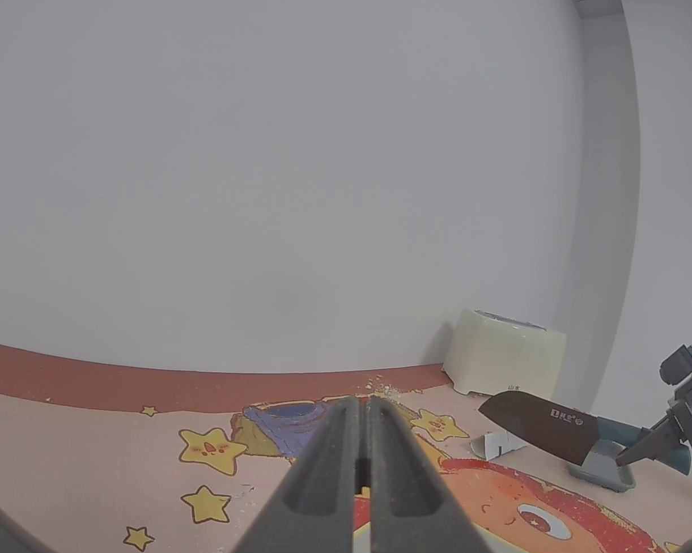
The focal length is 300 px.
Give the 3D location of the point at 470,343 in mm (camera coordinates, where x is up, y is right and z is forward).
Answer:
(-136, 245, 552)

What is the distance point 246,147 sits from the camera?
353 millimetres

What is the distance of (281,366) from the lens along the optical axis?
1.470ft

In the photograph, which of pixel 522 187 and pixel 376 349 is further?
pixel 522 187

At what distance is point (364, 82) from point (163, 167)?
34.3cm

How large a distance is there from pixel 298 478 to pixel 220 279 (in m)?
0.35

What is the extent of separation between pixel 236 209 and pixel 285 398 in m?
0.26

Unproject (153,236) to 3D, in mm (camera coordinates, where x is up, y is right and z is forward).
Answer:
(44, -231, 313)

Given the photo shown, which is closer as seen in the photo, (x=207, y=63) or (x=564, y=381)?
(x=207, y=63)

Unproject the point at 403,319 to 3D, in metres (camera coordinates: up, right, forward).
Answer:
(-0.087, 0.116, 0.588)

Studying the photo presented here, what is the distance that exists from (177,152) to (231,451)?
33.5 cm

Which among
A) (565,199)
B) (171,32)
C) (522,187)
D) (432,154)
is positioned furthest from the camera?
(565,199)

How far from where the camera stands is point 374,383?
0.51 meters

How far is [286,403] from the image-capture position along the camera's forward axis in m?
0.37

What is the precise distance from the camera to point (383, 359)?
0.58 meters

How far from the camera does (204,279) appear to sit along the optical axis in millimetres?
358

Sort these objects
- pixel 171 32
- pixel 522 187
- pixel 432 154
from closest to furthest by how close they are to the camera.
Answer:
pixel 171 32 → pixel 432 154 → pixel 522 187

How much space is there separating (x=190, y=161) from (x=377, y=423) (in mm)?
362

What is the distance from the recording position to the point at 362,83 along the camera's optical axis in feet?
1.40

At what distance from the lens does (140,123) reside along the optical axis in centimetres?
27.3

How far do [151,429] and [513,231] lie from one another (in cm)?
93.0

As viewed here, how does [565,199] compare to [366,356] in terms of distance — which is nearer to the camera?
[366,356]

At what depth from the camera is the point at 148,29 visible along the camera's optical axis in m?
0.24
